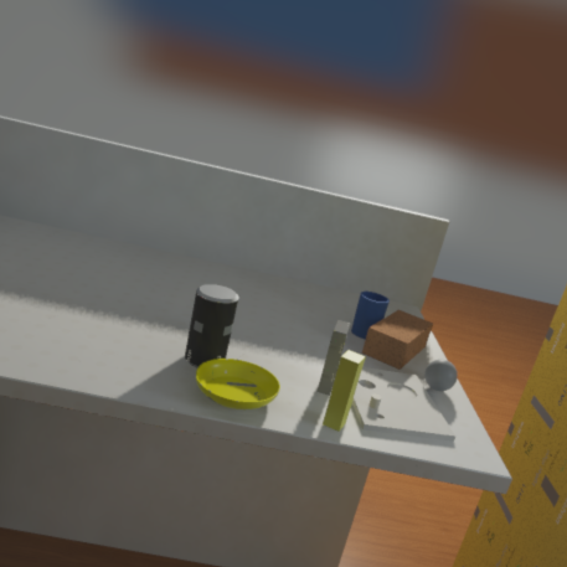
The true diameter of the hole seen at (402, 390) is 5.3 cm.
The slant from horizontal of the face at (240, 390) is 0 deg.
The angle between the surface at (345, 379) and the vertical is 0 deg.
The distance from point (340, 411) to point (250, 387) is 15.0 cm.
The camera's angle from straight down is 72 deg.
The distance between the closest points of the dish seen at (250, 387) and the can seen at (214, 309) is 0.7 cm.
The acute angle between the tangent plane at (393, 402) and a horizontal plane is 1 deg.
